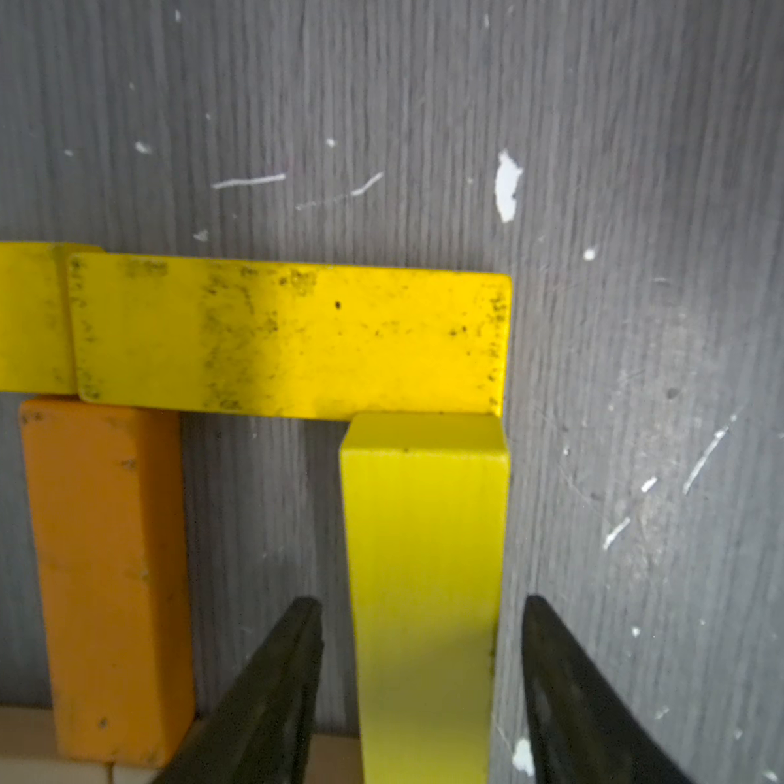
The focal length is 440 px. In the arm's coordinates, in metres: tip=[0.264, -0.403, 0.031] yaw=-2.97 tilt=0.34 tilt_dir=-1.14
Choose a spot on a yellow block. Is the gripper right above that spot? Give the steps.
Yellow block: pixel (424, 530)
Spot straight below the gripper: (410, 625)
Gap right in the picture ≈ 0.004 m
Gap up in the picture ≈ 0.028 m
Picture right, in the arm's axes = (cos(yaw), sin(yaw)) = (cos(-2.97), sin(-2.97)) = (-0.985, -0.171)
Picture up, in the arm's axes = (-sin(yaw), cos(yaw)) = (0.171, -0.985)
Move = gap right * picture right + gap up * picture up = 0.004 * (-0.985, -0.171) + 0.028 * (0.171, -0.985) = (0.001, -0.028) m
New position = tip + move = (0.264, -0.403) + (0.001, -0.028) = (0.265, -0.431) m
Length of the move = sqrt(0.001^2 + (-0.028)^2) = 0.028 m
Lined up (within 0.02 m)? 0.028 >= 0.02, so no
